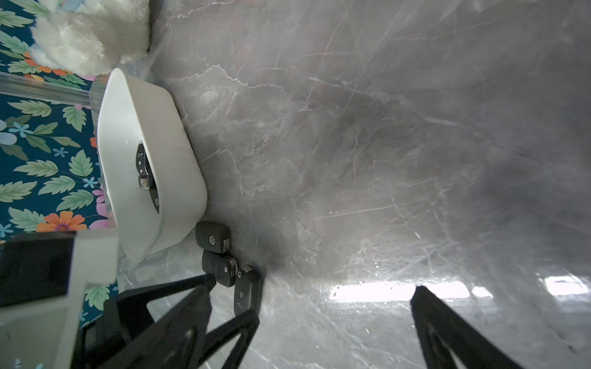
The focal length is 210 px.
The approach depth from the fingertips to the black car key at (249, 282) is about 9.4 centimeters.
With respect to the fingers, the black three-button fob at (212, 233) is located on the left.
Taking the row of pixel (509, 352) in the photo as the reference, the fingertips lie above it.
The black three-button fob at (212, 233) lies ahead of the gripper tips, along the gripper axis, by 14.5 centimeters.
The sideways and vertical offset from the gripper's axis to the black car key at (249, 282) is 6.0 centimeters to the left and 10.8 centimeters down.
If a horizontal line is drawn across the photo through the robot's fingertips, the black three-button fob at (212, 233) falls above it.
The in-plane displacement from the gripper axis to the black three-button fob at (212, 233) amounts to 11.7 centimeters to the left and 8.8 centimeters down.
